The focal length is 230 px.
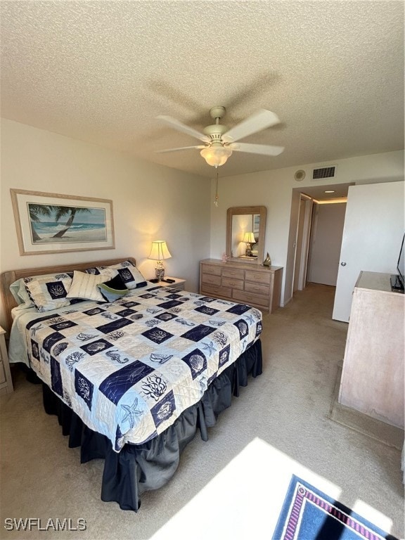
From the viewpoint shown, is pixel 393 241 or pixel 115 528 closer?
pixel 115 528

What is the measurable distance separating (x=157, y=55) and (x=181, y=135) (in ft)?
3.80

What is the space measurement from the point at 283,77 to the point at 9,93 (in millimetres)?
2103

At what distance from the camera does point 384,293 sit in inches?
69.1

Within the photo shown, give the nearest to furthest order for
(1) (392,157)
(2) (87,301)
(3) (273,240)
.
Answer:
(2) (87,301) → (1) (392,157) → (3) (273,240)

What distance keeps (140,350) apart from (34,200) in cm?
212

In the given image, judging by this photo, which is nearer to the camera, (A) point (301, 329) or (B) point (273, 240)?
(A) point (301, 329)

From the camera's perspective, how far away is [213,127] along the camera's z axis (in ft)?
6.09

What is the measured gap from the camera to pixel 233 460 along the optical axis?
5.01 ft

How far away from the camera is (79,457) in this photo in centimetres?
155

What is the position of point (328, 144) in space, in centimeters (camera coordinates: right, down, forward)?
(155, -154, 280)

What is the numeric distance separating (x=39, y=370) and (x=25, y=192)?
1.81 metres

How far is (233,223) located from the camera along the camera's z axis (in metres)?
4.61

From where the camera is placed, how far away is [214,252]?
16.6ft

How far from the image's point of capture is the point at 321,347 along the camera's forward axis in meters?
2.93

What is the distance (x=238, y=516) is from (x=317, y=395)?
4.10 ft

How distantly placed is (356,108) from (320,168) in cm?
169

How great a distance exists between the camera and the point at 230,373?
6.44 feet

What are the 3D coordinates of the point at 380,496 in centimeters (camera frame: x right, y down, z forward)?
(103, 132, 133)

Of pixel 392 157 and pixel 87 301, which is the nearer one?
pixel 87 301

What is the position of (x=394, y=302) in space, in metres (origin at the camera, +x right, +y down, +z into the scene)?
(1.45, 0.25, 1.73)

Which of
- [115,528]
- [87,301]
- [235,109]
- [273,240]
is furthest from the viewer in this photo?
[273,240]

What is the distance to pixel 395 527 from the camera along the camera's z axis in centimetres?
120
